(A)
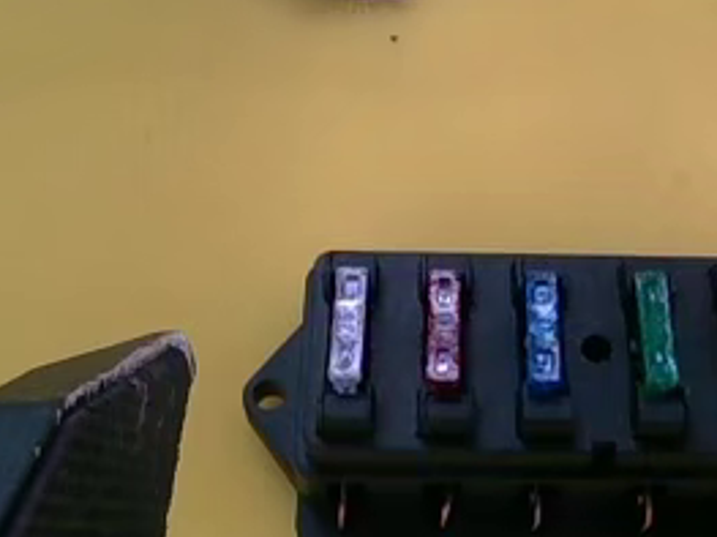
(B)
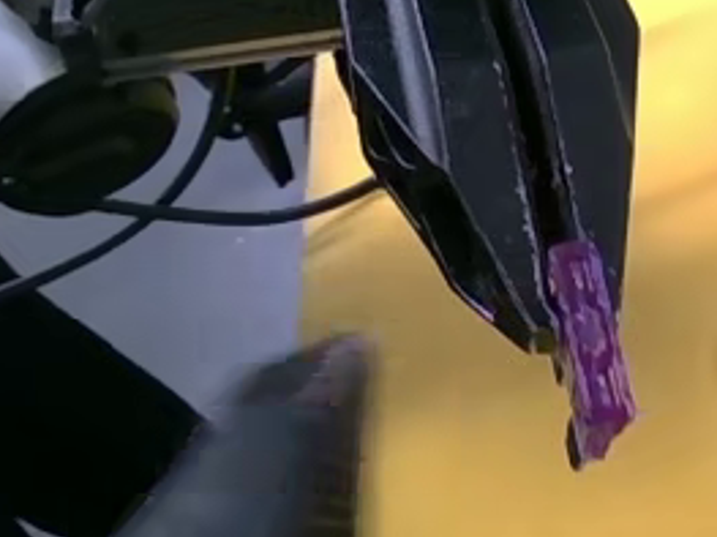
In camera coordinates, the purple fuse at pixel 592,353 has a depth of 9.5 centimeters.
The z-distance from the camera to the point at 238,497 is 7.1 centimeters.
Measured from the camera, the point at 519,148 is 10.9 centimeters away.
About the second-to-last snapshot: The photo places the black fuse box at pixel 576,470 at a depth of 16.3 centimeters.
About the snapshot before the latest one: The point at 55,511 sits 7.2 centimeters from the camera.
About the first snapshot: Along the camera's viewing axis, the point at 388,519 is 17.3 centimeters out.
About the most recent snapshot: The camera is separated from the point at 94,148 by 32.2 centimeters.
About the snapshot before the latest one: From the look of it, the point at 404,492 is 17.1 centimeters from the camera.
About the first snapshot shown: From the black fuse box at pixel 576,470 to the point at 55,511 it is 10.7 centimeters.
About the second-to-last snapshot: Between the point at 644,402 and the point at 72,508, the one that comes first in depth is the point at 72,508.
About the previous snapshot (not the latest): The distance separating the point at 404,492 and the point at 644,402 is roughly 4.1 centimeters.
